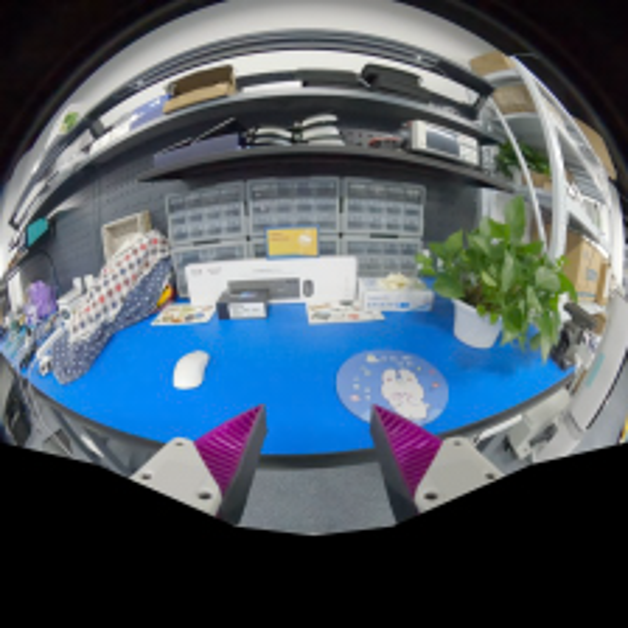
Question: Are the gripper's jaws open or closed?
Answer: Open

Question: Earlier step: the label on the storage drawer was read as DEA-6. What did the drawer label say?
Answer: The drawer label said DEA-6.

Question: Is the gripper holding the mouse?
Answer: No, it isn't.

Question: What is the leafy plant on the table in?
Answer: The leafy plant is in a white pot.

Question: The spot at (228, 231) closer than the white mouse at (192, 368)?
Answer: no

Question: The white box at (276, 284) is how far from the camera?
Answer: It's about 72.1 centimetres away.

